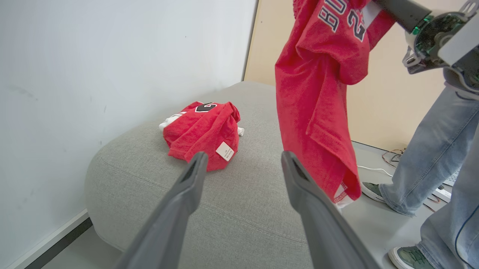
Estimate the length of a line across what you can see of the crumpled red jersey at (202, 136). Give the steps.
True size ≈ 15.4 cm
Edges: (163, 136), (238, 136)
Size in pixels = 238 - 163 = 75 px
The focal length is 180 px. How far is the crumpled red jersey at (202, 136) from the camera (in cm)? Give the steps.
Depth = focal length * true size / size in pixels = 180 * 15.4 / 75 = 37.0 cm
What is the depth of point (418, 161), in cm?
69.3
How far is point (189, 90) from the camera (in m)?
0.857
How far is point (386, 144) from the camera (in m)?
1.391
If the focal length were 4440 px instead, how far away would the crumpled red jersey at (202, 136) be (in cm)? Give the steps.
Depth = focal length * true size / size in pixels = 4440 * 15.4 / 75 = 911.7 cm
